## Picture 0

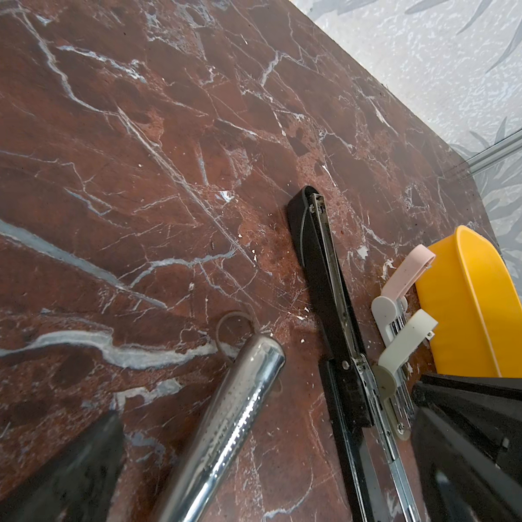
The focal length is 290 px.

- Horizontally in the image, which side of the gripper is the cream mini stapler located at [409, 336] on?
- right
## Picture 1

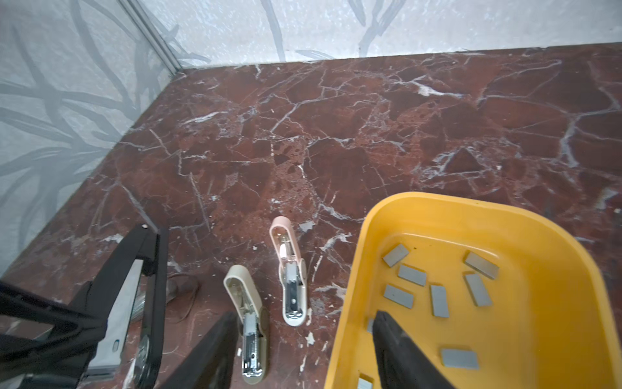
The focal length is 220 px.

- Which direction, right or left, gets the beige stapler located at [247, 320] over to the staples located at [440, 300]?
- right
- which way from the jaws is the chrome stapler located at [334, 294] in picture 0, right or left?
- right
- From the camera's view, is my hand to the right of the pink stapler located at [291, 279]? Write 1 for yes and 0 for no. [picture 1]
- 1
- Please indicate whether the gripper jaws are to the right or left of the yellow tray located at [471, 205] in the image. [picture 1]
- left
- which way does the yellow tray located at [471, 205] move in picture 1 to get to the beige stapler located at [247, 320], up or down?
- down
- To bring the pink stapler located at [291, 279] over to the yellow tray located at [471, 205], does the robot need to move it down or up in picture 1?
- up
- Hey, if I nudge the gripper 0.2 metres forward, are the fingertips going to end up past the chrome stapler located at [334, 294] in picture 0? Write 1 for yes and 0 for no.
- 1
